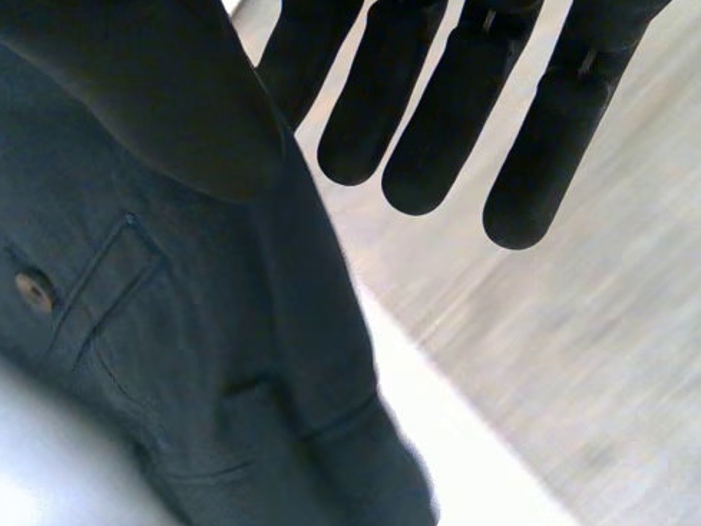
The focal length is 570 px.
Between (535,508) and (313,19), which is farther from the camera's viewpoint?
(535,508)

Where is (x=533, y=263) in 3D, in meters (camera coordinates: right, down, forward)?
(0.197, 0.000, 0.610)

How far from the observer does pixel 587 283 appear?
0.58 m

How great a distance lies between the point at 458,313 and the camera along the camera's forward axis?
2.123 feet

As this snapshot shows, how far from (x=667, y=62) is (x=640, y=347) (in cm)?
28.7

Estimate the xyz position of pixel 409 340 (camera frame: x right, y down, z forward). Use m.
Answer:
(0.069, 0.090, 0.674)

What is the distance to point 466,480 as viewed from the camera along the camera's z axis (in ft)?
1.64

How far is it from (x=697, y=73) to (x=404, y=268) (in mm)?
364

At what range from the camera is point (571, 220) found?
0.59 metres

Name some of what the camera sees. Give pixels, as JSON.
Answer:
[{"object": "buttoned pocket", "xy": [33, 294]}, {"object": "garment", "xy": [177, 366]}]

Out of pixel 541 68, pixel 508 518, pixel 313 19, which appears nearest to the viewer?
pixel 313 19

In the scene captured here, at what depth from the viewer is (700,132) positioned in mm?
541

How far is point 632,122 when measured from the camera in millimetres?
572

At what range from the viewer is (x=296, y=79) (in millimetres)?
135

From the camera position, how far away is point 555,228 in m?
0.60

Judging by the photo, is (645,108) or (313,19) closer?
(313,19)

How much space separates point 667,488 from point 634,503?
0.03 m

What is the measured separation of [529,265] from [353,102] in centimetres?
51.2
